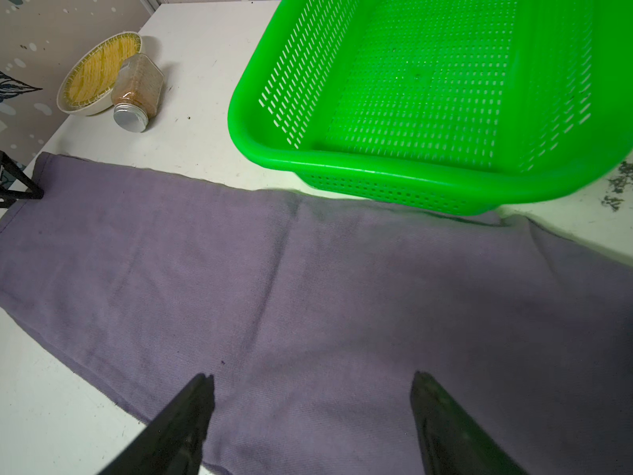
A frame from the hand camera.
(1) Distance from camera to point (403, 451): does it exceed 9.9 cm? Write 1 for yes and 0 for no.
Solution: 1
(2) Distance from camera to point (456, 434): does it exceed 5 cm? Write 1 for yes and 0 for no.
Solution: 1
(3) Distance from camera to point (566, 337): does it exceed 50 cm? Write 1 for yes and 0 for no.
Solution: 0
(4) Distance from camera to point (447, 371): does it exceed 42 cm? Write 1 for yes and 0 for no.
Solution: 0
